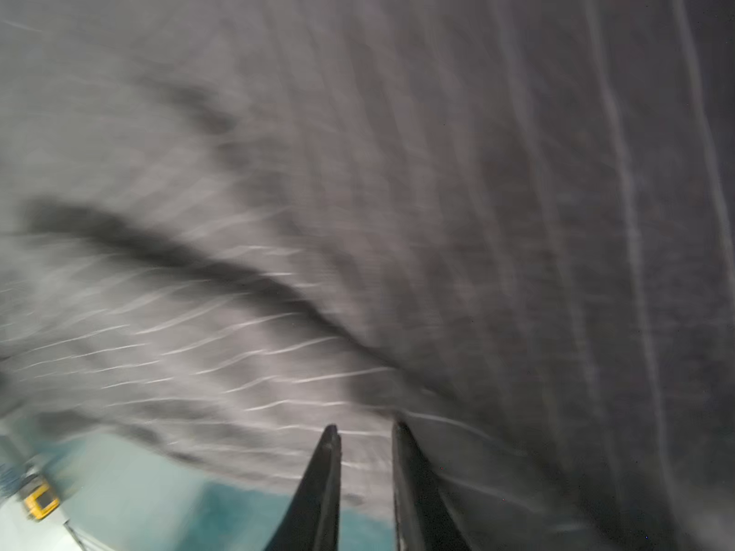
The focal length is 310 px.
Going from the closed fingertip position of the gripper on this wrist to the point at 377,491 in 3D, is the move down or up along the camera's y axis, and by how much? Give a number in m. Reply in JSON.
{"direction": "down", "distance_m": 0.026}

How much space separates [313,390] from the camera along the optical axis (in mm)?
108

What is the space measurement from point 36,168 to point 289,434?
0.150 metres

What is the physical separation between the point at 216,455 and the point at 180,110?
6.04 inches

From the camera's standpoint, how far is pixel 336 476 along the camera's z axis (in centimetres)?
8.4

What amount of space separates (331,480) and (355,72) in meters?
0.090

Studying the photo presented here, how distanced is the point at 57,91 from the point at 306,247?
0.110 metres

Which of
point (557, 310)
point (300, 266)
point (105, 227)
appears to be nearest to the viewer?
point (557, 310)

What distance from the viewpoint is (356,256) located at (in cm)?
8.8

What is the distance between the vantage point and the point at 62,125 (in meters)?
0.112

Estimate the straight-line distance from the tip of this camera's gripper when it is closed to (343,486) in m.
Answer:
0.038

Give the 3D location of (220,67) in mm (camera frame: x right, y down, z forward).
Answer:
(-38, -50, 78)

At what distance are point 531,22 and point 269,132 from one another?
6.0cm

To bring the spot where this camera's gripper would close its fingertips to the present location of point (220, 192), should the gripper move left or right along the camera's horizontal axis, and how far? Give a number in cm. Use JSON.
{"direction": "left", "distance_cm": 4.0}

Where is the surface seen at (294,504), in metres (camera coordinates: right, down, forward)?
(-0.016, 0.046, 0.067)

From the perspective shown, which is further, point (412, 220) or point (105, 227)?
point (105, 227)

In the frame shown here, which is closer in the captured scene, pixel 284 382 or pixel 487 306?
pixel 487 306

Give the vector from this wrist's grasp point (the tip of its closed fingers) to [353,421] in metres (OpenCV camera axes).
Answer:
(0.000, -0.002, 0.010)

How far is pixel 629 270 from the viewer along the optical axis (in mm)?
62

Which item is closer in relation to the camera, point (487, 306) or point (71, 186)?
point (487, 306)

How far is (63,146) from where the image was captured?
0.379ft

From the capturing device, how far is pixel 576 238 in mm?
64

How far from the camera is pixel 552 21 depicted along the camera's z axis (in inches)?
2.08

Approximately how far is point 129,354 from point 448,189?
0.159 metres

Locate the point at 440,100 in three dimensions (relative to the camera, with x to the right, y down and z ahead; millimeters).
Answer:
(15, -33, 63)

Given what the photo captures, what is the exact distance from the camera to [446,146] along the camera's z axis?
0.066 meters

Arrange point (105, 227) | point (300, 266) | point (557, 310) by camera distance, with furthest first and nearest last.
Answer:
point (105, 227), point (300, 266), point (557, 310)
